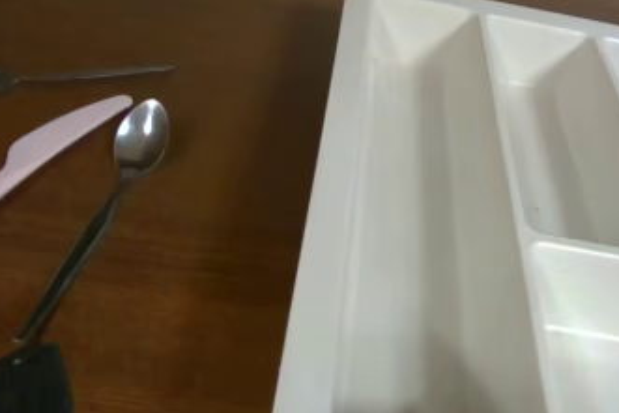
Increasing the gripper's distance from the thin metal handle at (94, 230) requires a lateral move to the right.
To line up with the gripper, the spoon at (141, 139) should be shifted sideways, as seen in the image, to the right.
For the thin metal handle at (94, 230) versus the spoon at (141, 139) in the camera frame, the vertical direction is down.
